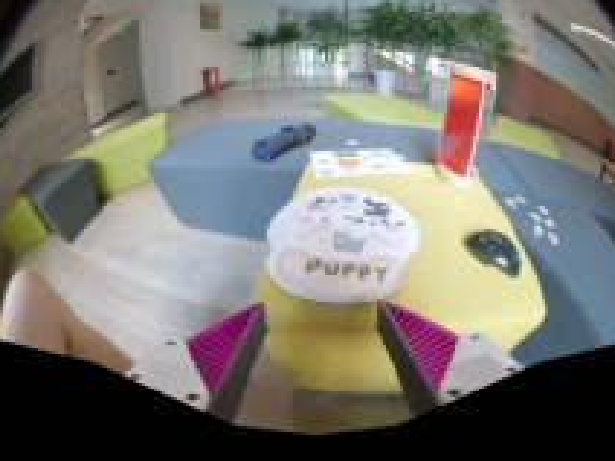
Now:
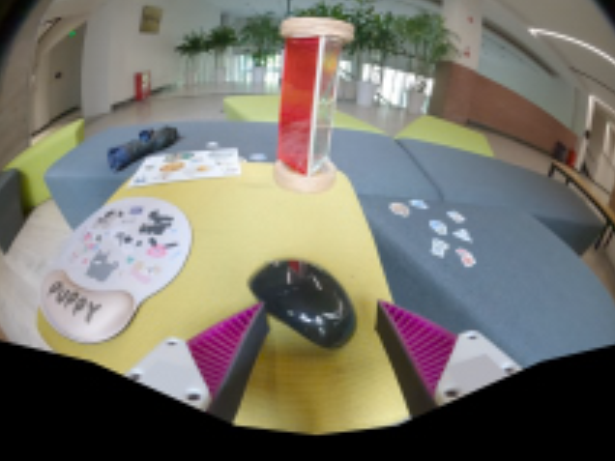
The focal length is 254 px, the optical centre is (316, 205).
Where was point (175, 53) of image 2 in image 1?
[240, 48]
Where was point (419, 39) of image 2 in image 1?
[481, 35]
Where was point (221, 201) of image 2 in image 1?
[413, 193]
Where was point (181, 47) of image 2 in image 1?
[245, 43]
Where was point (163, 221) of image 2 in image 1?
[381, 206]
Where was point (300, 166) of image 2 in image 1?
[461, 169]
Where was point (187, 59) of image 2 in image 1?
[253, 54]
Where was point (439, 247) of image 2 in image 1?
[538, 231]
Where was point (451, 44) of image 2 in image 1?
[511, 42]
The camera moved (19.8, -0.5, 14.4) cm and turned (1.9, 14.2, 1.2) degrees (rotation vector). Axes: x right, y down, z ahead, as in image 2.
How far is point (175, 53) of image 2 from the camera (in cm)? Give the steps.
In image 1: (240, 48)
Lens distortion: too large to triangulate
Depth by eye ≈ 464.4 cm
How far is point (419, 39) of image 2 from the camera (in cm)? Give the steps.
In image 1: (481, 35)
Lens distortion: too large to triangulate
Depth by eye ≈ 318.9 cm
